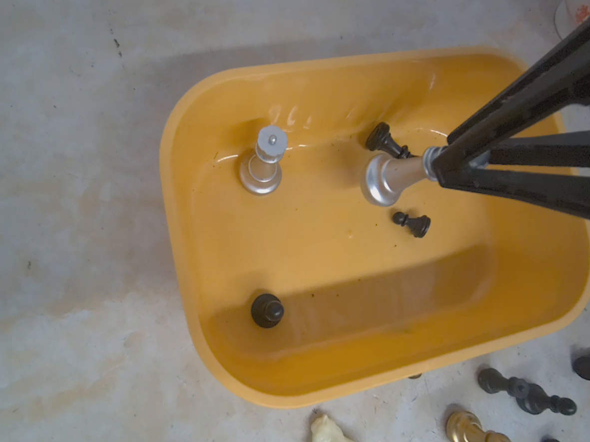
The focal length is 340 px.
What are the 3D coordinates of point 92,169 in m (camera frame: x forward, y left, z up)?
(0.207, 0.132, 0.032)

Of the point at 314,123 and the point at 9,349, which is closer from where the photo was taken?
the point at 9,349

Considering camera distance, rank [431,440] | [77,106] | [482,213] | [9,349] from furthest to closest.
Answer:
1. [482,213]
2. [431,440]
3. [77,106]
4. [9,349]

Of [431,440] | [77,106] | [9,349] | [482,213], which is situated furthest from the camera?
[482,213]

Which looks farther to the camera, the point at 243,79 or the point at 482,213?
the point at 482,213

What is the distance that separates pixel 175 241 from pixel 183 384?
0.097m

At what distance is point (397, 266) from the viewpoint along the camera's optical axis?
0.253 metres

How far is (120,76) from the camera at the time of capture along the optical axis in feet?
0.746

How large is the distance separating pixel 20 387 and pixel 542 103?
270 millimetres

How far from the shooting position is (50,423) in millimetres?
165

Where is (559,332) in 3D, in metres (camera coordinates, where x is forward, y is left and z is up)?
(0.287, -0.203, -0.083)

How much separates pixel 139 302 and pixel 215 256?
0.056m

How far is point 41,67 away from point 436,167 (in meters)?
0.246

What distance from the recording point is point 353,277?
241 mm

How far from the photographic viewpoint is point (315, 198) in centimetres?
24.6

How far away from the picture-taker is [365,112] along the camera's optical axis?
24.8 centimetres

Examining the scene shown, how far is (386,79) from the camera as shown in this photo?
224 mm

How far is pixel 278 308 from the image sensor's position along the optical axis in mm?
207

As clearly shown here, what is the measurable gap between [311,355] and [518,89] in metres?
0.161

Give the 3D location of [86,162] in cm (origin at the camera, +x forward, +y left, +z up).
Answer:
(20.7, 13.6, 3.6)

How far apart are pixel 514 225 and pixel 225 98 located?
217 mm

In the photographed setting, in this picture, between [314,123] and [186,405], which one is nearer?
[186,405]

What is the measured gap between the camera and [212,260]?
0.213m
